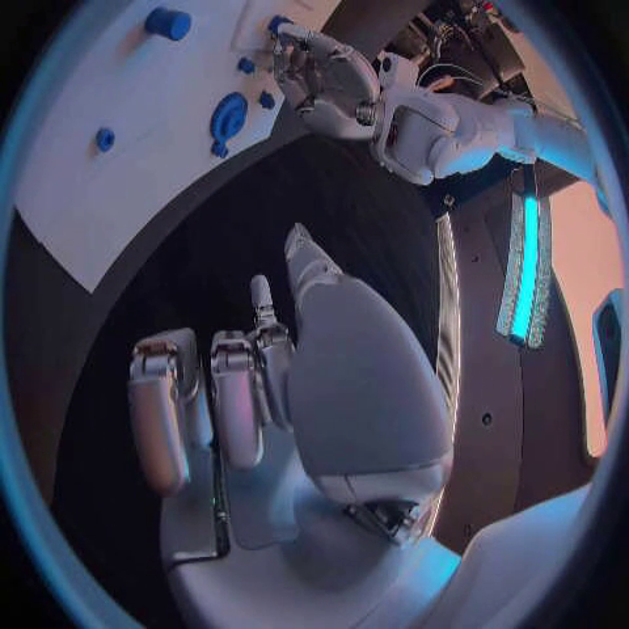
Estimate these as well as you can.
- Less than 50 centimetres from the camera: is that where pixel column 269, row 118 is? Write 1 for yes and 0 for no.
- 1
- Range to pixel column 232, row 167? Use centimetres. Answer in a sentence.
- The distance between the lens and pixel column 232, row 167 is 29.9 centimetres.
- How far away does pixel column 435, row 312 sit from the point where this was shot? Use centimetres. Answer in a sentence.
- Seen from the camera, pixel column 435, row 312 lies at a depth of 148.4 centimetres.
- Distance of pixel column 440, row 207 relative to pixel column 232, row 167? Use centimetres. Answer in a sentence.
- A straight line from pixel column 232, row 167 to pixel column 440, row 207 would be 332.1 centimetres long.
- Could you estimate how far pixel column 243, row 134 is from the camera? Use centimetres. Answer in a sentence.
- The camera sees pixel column 243, row 134 at a depth of 22.6 centimetres.
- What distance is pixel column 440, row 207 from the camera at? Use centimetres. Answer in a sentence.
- Pixel column 440, row 207 appears at a camera distance of 228.6 centimetres.
